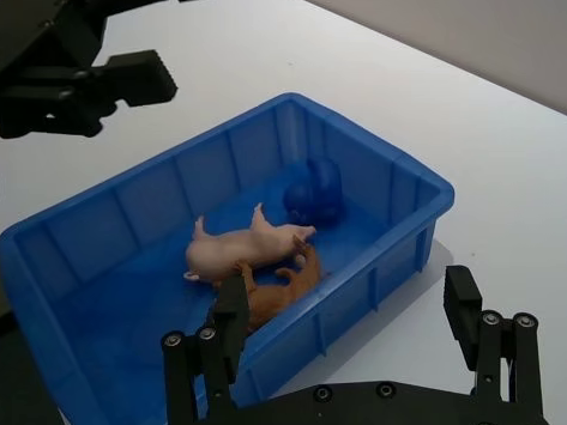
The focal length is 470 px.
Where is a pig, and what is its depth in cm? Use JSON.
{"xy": [264, 244], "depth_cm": 33.8}
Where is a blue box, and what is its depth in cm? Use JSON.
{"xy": [92, 266], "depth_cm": 34.0}
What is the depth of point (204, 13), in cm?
71.4
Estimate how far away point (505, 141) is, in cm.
45.8
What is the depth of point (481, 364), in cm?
13.6
